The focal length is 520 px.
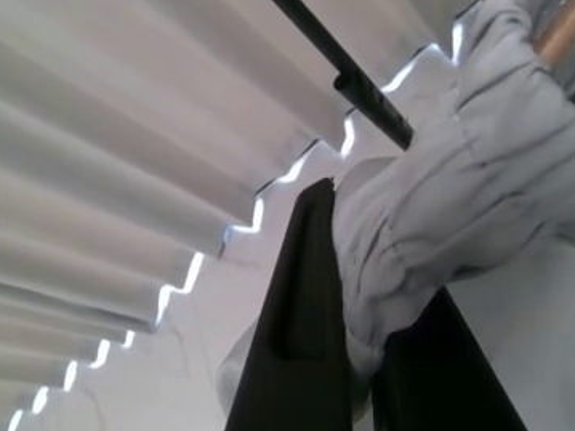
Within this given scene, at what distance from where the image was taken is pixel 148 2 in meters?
1.119

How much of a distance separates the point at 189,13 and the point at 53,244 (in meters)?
0.775

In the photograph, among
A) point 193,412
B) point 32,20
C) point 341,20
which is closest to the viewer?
point 32,20

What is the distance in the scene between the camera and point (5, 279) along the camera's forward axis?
1510 millimetres

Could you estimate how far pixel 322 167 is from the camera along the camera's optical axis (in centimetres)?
160.1

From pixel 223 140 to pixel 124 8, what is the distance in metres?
0.468

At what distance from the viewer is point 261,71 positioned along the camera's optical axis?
1334 mm

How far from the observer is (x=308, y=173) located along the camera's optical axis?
5.341ft

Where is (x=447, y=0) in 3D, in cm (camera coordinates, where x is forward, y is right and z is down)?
(132.0, 41.4, -55.5)

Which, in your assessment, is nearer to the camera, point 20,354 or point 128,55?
point 128,55

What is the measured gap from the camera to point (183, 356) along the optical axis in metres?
1.709

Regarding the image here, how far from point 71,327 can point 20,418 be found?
2.159 ft

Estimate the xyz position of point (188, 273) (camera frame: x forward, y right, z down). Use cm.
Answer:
(181.1, -34.3, 20.0)

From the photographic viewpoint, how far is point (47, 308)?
1.626 m

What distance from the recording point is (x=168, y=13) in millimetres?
1147

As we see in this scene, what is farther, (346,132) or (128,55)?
(346,132)

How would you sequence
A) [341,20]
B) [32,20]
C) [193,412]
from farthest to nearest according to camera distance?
1. [193,412]
2. [341,20]
3. [32,20]

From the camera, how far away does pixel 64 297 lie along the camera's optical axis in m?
1.620

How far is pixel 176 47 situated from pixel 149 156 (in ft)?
1.055

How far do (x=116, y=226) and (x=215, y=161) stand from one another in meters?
0.351

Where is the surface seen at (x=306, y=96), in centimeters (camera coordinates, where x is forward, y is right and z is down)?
(146.2, 5.6, -33.5)

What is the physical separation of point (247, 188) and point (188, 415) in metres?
0.728

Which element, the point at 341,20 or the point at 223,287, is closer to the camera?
the point at 341,20
